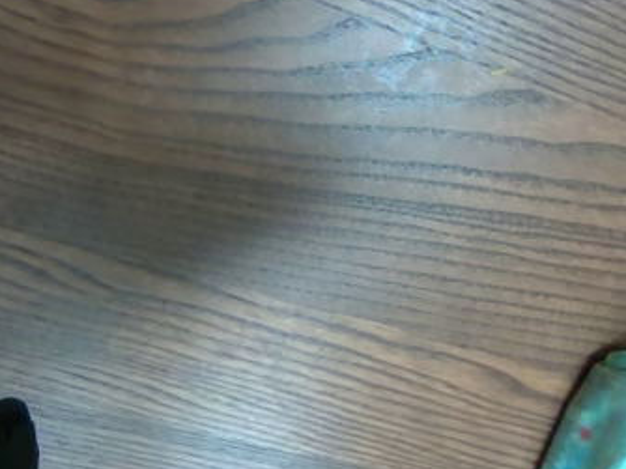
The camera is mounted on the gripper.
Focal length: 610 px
Operator: Estimate the camera's range to point [569, 200]. Answer in metres. No need to be exact.
Robot: Maybe 0.27 metres.
Operator: Based on this photo, what's the distance between point [170, 324] and point [615, 305] (metres)? No need to be exact.
Robot: Roughly 0.21 metres.
Operator: Point [256, 443] is how far from the camera (metres)? No need to be exact.
Robot: I'd estimate 0.29 metres.
Operator: Tell me the distance from the camera to point [170, 324]. Answer in metres. No need to be exact.
Robot: It's roughly 0.26 metres from the lens.
